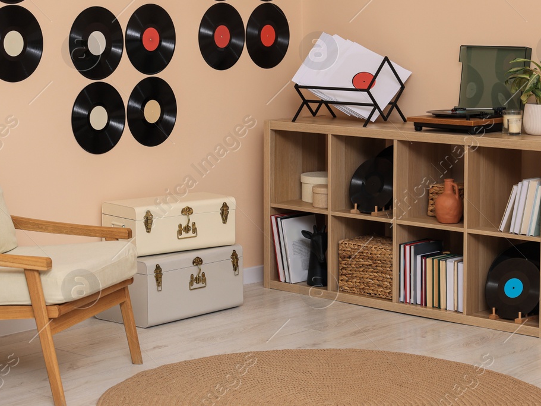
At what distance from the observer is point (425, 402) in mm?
3040

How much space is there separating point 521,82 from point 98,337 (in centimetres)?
218

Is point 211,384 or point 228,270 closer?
point 211,384

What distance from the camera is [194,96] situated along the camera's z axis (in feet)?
14.8

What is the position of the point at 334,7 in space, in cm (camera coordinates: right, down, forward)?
(35, -108, 489)

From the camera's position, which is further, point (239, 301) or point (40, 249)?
point (239, 301)

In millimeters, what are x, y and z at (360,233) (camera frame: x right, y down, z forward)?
(458, 158, 4622)

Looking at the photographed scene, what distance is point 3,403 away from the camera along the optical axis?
2.99 meters

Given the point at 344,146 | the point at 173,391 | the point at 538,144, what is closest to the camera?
the point at 173,391

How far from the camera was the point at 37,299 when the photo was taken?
2897 mm

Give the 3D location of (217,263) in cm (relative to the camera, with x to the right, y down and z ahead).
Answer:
(-25, 28, 418)

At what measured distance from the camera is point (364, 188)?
4.47 meters

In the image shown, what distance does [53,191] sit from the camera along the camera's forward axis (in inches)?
155

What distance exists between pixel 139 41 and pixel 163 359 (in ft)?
5.17

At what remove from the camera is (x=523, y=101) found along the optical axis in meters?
3.97

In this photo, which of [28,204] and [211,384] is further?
[28,204]

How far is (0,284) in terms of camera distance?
2.93 meters

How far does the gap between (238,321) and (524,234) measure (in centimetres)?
130

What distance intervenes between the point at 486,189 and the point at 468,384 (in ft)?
3.70

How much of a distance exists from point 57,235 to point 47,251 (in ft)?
2.18

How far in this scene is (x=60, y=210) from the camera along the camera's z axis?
3.99 meters

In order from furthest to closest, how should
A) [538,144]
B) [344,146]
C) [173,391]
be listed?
[344,146] > [538,144] > [173,391]

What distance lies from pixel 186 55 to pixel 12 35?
1001 millimetres
